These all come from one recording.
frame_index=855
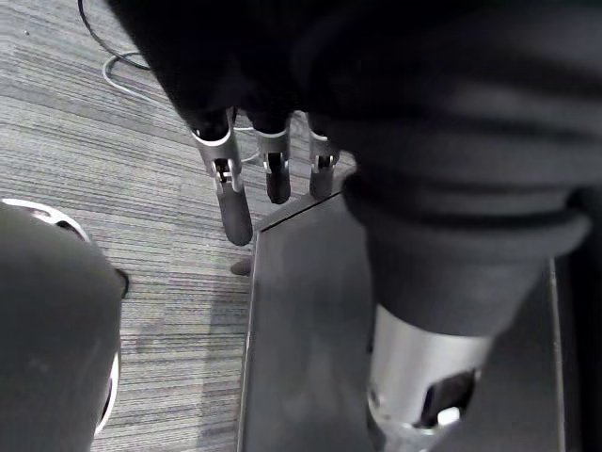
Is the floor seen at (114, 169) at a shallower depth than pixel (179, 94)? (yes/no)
no

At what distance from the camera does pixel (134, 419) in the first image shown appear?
19 in

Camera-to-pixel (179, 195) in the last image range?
23 in

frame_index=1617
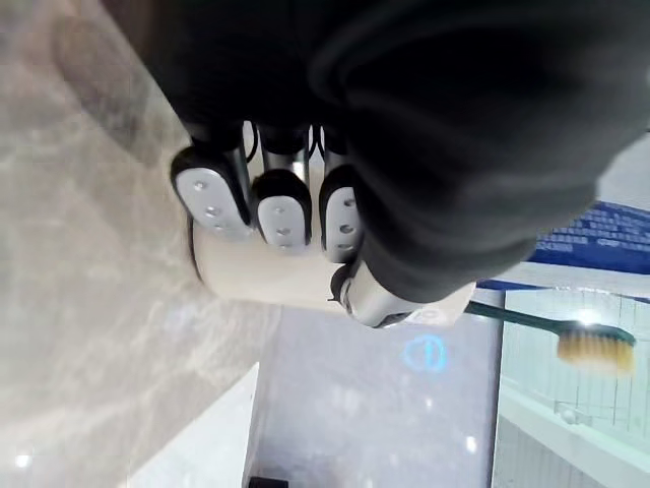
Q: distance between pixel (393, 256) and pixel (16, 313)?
3 in

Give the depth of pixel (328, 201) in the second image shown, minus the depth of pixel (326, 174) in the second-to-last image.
-3 in

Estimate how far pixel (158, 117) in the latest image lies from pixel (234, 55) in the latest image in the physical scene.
2 in

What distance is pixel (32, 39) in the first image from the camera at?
20 in

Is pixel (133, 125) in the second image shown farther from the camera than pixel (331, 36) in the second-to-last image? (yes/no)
yes

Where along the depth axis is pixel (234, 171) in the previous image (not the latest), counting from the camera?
6 in

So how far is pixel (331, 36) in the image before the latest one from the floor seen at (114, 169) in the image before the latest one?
24 in

